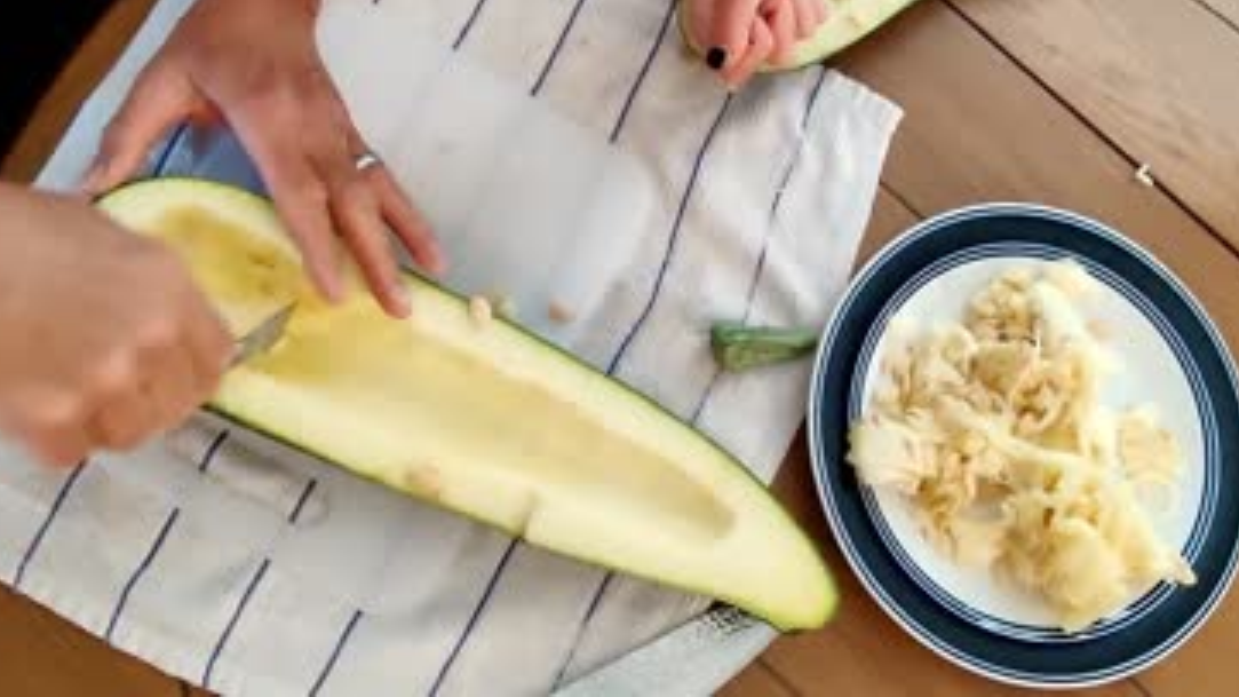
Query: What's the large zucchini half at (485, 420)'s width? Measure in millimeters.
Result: Around 122 millimeters.
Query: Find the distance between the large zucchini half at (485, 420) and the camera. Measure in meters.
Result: Around 1.299 meters.
